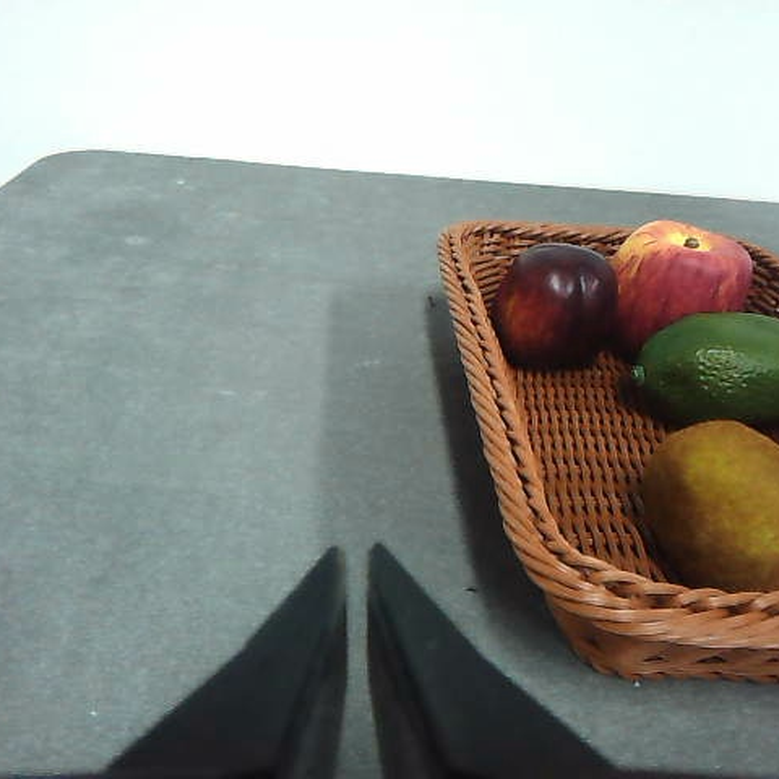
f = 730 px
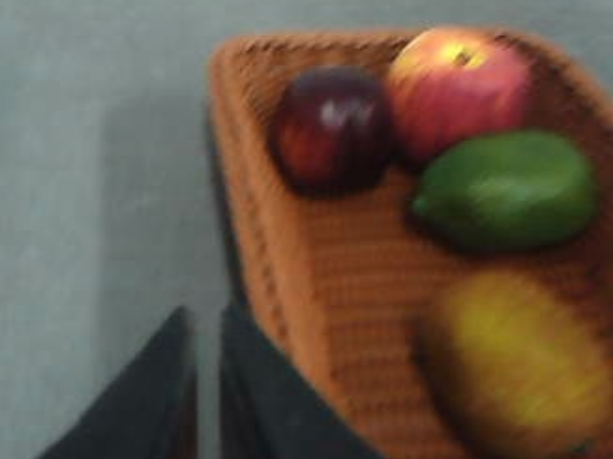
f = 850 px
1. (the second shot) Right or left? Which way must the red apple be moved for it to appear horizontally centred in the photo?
left
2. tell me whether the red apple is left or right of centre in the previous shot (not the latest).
right
